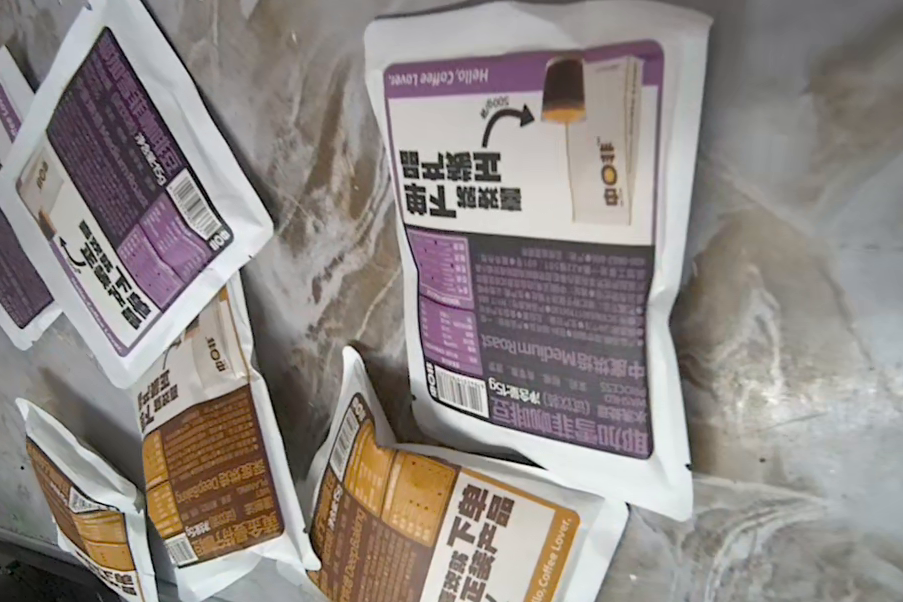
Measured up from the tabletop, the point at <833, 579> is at 0.0 cm.
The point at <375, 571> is 3.0 cm above the tabletop.
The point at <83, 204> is 1.6 cm above the tabletop.
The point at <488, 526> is 1.7 cm above the tabletop.
